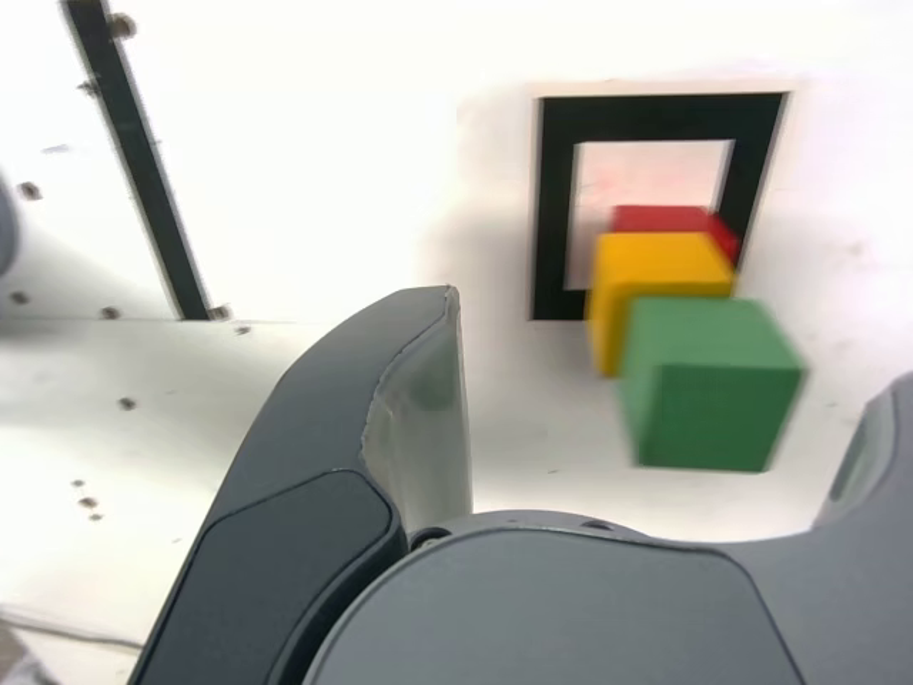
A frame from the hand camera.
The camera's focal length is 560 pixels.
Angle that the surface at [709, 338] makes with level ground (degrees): 90°
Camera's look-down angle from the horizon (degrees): 56°
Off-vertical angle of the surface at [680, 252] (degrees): 0°
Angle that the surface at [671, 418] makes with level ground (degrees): 3°
